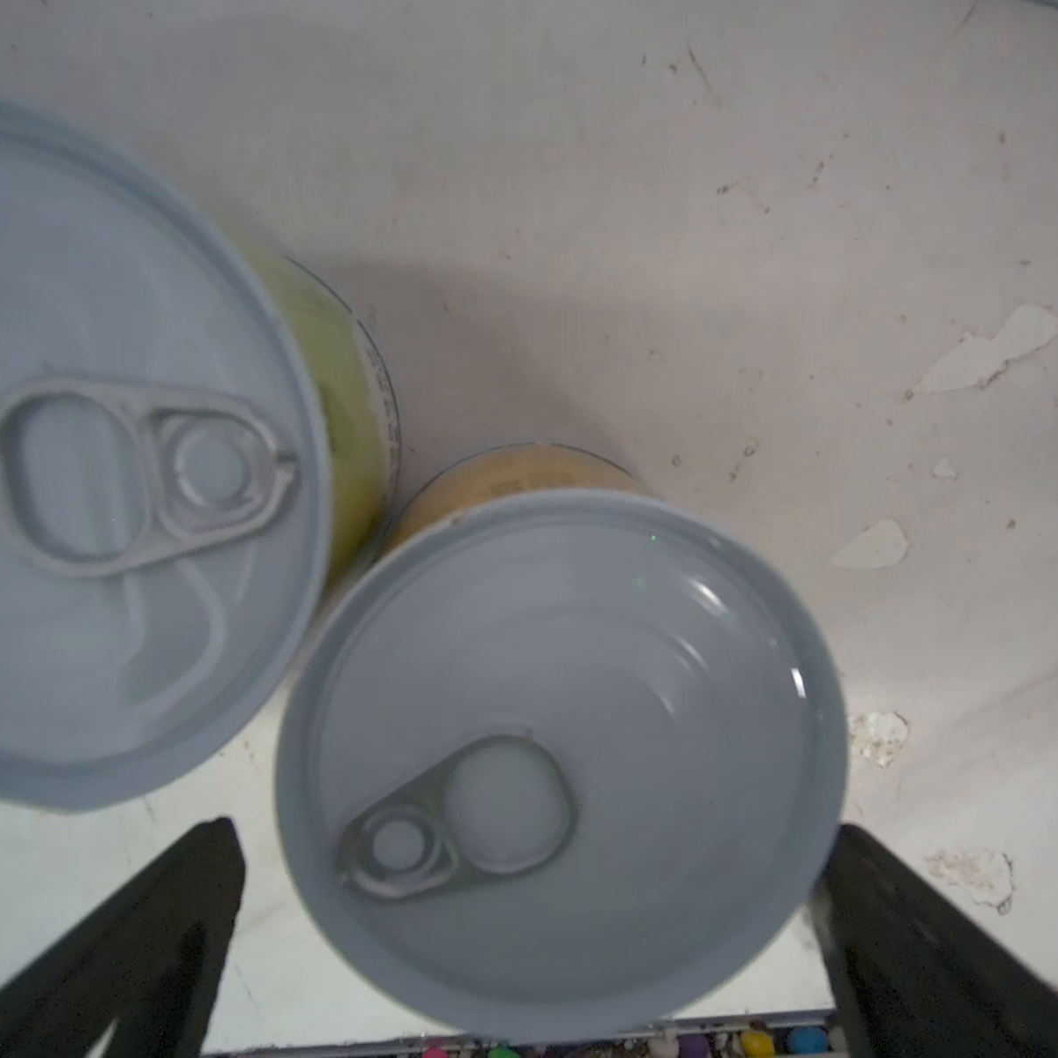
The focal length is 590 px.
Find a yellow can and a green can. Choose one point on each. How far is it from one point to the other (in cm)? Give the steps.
Yellow can: pixel (55, 653), depth ≈ 7.0 cm
Green can: pixel (3, 438), depth ≈ 6.5 cm
Gap in the image plane ≈ 2.3 cm
Depth gap = 7.0 − 6.5 = 0.5 cm
Straight-line distance = √(gap in the image plane² + depth gap²) = √(2.3² + 0.5²) = 2.4 cm
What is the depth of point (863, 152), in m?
0.123
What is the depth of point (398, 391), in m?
0.125
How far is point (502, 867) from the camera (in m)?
0.082
